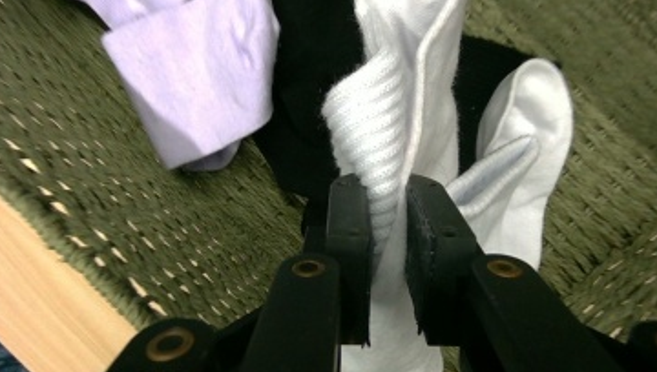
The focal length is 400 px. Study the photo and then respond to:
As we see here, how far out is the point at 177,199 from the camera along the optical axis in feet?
0.725

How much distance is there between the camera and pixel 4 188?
141 mm

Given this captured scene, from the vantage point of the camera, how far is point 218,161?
0.241 meters

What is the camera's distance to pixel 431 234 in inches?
3.09

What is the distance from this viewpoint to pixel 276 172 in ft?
0.749

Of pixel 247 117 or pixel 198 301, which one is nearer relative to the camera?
pixel 198 301

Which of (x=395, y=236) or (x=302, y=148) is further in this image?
(x=302, y=148)

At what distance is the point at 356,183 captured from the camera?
10.8cm

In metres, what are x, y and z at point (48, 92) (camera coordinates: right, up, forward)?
(-0.142, 0.048, 0.207)

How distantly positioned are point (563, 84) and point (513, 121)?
0.028m

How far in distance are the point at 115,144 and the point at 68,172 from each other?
0.161ft

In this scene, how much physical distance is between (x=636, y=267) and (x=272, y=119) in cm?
21.3

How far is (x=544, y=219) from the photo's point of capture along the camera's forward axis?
0.230 m

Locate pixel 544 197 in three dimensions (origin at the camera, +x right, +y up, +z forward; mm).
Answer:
(121, -7, 216)

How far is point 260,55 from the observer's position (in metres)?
0.203

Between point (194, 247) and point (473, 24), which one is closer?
point (194, 247)

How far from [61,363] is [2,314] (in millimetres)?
53

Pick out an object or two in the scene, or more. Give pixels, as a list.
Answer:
- white sock (418,101)
